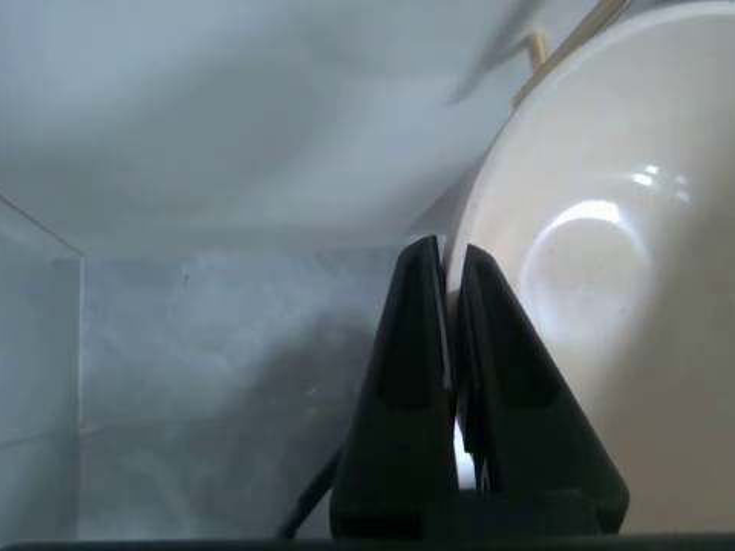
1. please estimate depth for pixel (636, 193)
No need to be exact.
around 16 centimeters
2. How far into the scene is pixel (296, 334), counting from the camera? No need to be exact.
around 78 centimeters
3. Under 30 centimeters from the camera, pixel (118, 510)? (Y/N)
N
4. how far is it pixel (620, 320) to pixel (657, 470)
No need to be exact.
around 5 centimeters
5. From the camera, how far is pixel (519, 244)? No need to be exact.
around 16 centimeters
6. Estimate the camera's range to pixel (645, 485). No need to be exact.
around 15 centimeters
